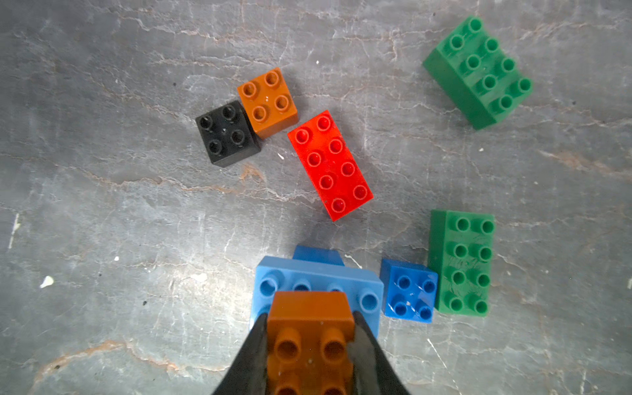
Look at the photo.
Q: Is the point at (307, 111) nearer the camera than the held orange brick located at (309, 308), or is it the reverse?
A: the held orange brick located at (309, 308)
Q: Which sits in front relative to the camera, the light blue brick located at (370, 290) or the point at (94, 226)?
A: the light blue brick located at (370, 290)
Q: How far away from the viewer does the point at (188, 232) sit?
A: about 16.7 centimeters
Q: Taking depth into account, what's the distance between the held orange brick located at (309, 308) and the light blue brick located at (370, 290)?
A: about 3.8 centimeters
Q: Checking: how far is the point at (451, 68) from my camera right now?
A: about 14.9 centimeters
Q: Tell me how far into the scene the point at (352, 375) sits, measured from the camera.
A: about 7.8 centimeters
